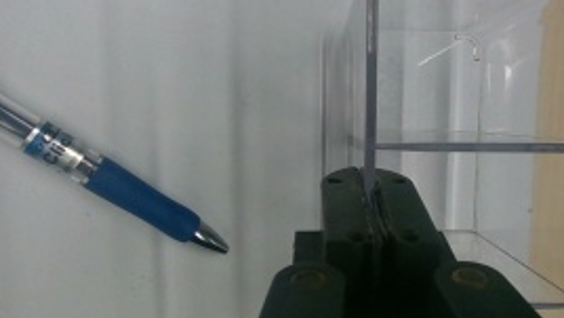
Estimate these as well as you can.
Q1. What's the camera's distance to pixel (272, 173)? Tell me briefly.
A1. The depth is 18.5 centimeters.

Q2. What's the camera's distance to pixel (293, 95)? Tell me briefly.
A2. The depth is 18.7 centimeters.

Q3. What's the camera's distance to pixel (207, 102)? Tell me briefly.
A3. The depth is 17.2 centimeters.

Q4. What's the camera's distance to pixel (81, 199)? Tell me briefly.
A4. The depth is 15.6 centimeters.

Q5. What's the camera's distance to pixel (207, 110)? Tell me briefly.
A5. The depth is 17.2 centimeters.

Q6. What's the camera's distance to pixel (196, 241)? Tell me briefly.
A6. The depth is 16.5 centimeters.

Q7. How far does the camera sit from pixel (232, 159)? Tell me briefly.
A7. Looks like 17.8 centimeters.

